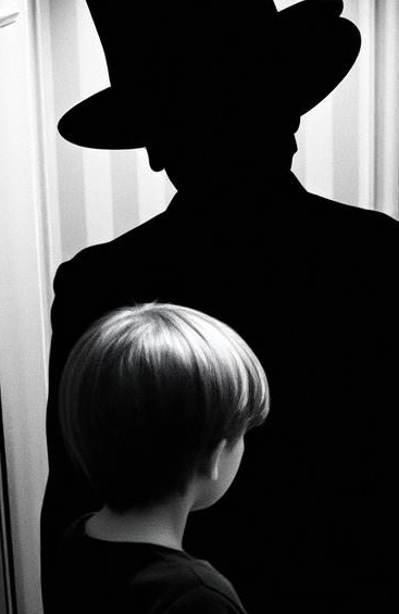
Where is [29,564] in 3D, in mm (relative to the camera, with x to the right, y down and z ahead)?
(-202, 307, 1379)

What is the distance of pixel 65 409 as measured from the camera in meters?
1.02

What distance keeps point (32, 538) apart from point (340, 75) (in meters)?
0.63

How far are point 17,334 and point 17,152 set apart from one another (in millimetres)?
203

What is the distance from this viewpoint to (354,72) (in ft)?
4.16

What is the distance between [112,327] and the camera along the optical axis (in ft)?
3.33

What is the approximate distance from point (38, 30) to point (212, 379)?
485 millimetres

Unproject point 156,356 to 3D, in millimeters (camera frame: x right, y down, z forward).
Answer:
(-37, 42, 984)

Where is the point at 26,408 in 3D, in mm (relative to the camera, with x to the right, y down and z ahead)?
(-199, 116, 1341)

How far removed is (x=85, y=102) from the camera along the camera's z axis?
50.1 inches

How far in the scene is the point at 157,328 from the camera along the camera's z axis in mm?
1003

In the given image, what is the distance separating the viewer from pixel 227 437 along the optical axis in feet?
3.33

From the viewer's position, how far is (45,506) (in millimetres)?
1340

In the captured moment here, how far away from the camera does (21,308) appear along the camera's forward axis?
52.2 inches

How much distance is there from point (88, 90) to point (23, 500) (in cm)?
47

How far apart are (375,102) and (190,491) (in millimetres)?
496

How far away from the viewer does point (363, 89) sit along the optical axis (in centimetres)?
127
